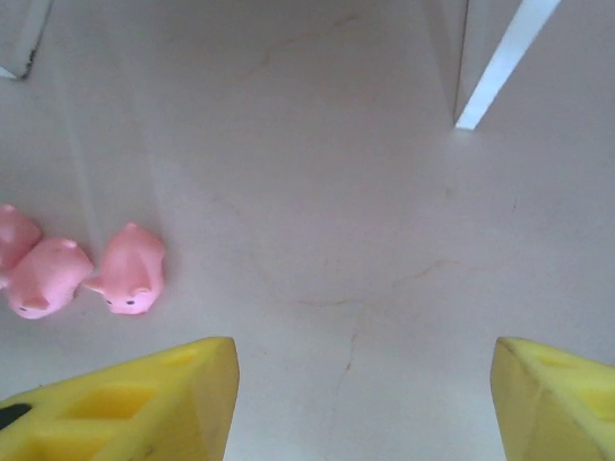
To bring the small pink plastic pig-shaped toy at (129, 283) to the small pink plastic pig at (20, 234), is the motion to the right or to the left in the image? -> left
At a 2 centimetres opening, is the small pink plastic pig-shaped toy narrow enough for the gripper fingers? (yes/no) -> no
